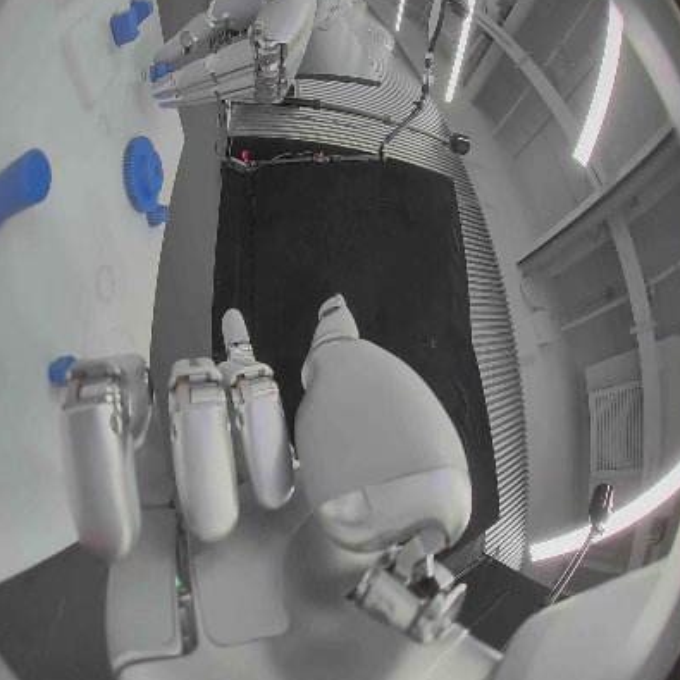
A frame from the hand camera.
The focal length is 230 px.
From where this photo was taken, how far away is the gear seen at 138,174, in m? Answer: Around 0.136 m.
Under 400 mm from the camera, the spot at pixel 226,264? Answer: no
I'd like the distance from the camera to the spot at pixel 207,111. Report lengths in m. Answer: 0.372 m from the camera.
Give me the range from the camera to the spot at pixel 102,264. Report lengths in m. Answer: About 0.112 m.
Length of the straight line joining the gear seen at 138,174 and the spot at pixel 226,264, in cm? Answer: Estimated: 87.3 cm.
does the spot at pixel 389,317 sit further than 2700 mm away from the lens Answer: no
